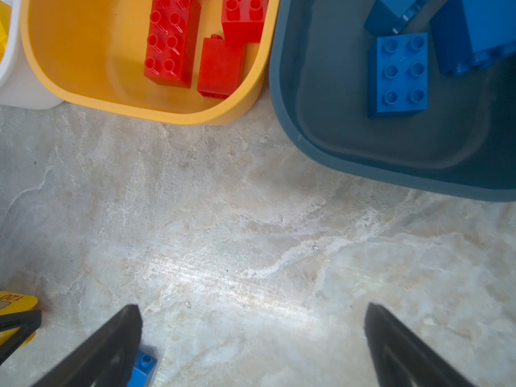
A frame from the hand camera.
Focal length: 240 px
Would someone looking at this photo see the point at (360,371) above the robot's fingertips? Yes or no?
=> no
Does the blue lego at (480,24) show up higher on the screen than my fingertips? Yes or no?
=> yes
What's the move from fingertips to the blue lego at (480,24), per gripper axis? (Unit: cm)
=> right 13.7 cm, up 10.2 cm, forward 10.3 cm
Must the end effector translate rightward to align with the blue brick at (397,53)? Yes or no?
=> yes
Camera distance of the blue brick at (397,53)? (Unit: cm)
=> 16.1 cm
